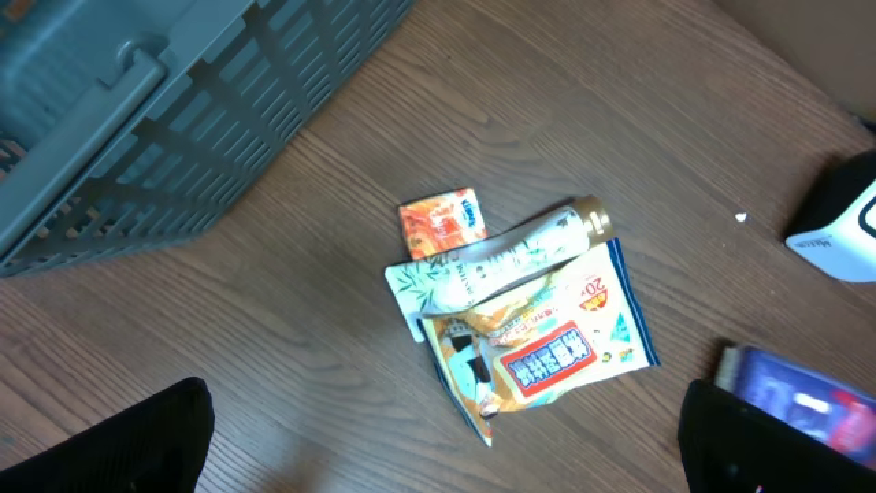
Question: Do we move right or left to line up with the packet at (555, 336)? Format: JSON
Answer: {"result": "right"}

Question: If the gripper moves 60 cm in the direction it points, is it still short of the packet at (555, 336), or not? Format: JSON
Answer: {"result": false}

